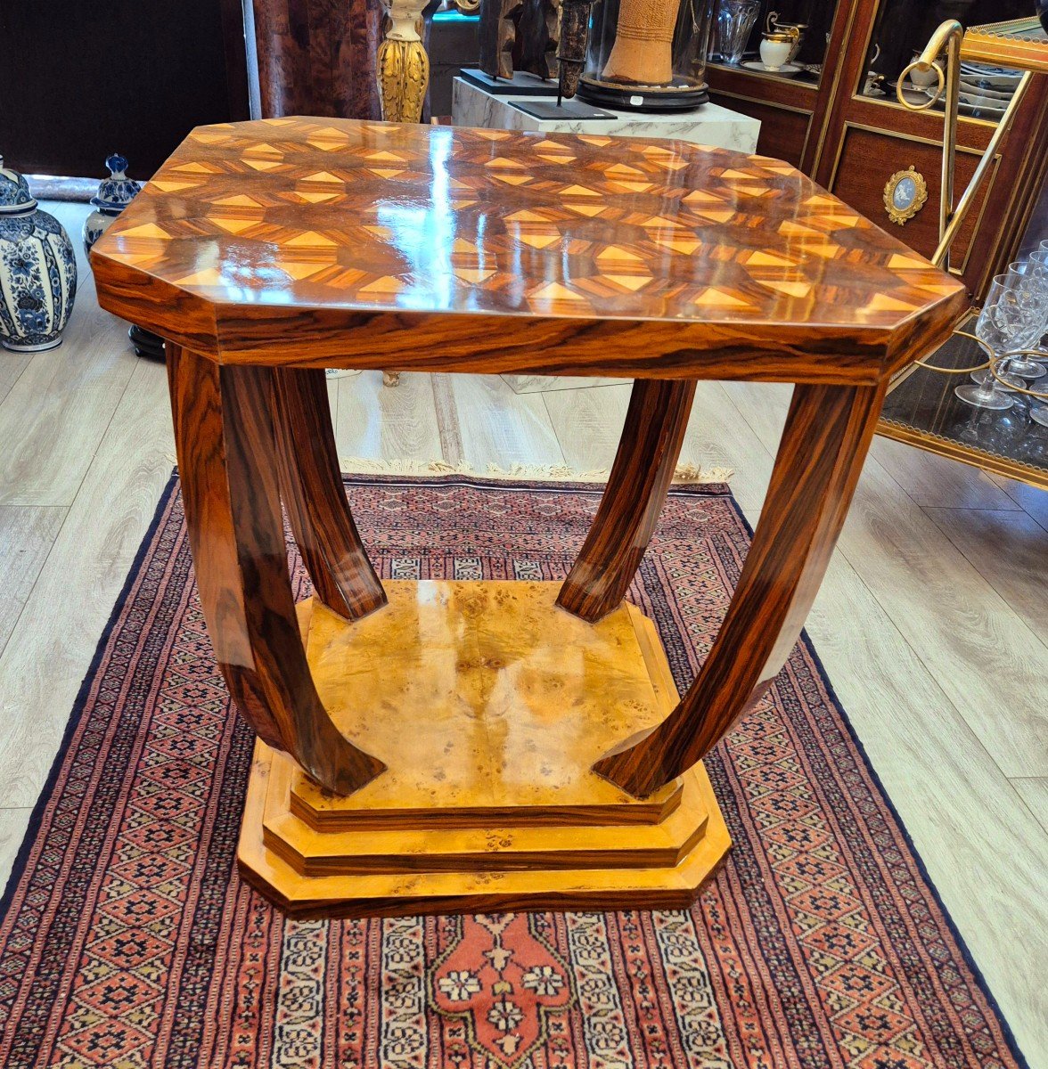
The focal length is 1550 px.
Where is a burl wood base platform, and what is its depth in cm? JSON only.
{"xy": [482, 765], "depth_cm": 150.0}
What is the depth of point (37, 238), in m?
2.312
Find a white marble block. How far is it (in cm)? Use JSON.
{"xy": [622, 121], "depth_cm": 240.6}
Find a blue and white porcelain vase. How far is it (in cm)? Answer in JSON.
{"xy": [109, 199], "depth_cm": 243.9}
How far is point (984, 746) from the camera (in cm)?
166.4
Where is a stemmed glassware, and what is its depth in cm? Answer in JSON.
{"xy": [1002, 338], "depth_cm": 212.7}
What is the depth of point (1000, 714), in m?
1.709
